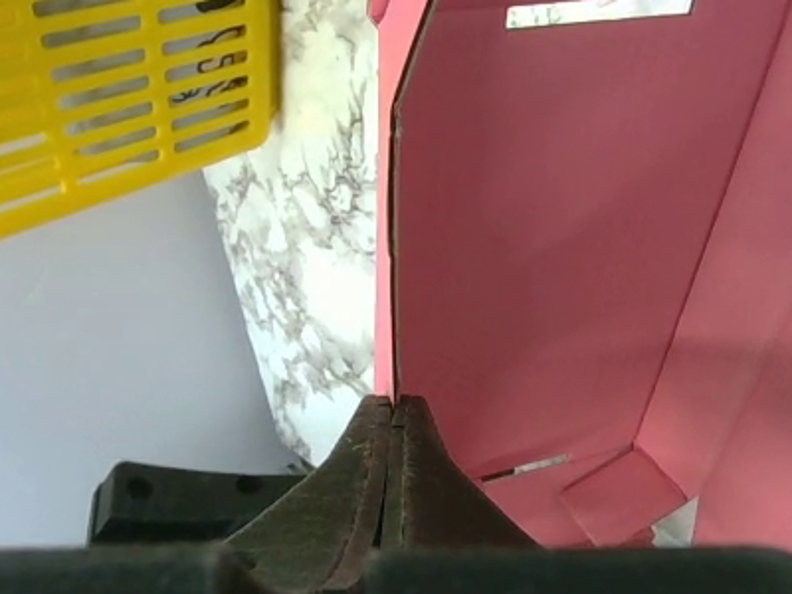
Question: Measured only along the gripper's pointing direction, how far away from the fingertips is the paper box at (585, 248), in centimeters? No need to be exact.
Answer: 3 centimeters

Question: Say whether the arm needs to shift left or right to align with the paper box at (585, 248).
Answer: right

